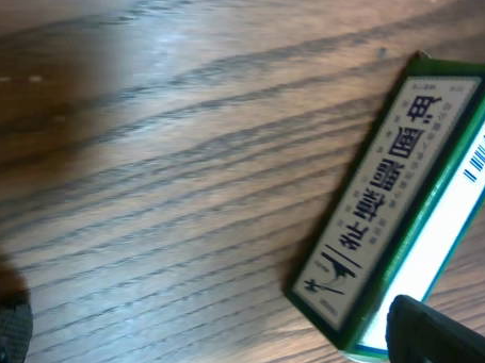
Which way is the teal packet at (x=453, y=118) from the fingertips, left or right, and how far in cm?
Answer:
7.6 cm to the right
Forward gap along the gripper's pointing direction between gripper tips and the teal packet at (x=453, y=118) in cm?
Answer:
~3.1 cm
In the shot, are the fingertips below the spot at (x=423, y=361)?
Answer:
no
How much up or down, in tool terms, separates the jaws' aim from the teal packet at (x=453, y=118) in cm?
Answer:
4.6 cm up
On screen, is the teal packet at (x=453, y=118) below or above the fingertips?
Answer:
above
